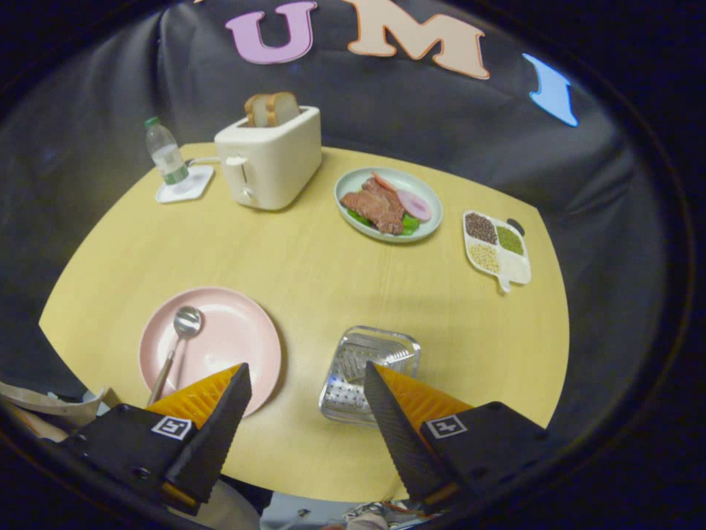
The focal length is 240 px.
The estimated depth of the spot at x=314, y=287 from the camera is 340 millimeters.
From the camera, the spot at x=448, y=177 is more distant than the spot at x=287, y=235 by 161 millimeters.
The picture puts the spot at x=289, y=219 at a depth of 410 millimeters.
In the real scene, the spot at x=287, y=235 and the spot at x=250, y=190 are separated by 112 millimeters, point to point.
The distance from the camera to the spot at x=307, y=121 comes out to 347 millimeters.
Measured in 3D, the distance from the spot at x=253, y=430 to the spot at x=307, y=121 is 548 millimeters.
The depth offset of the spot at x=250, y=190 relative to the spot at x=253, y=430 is 152 millimeters.
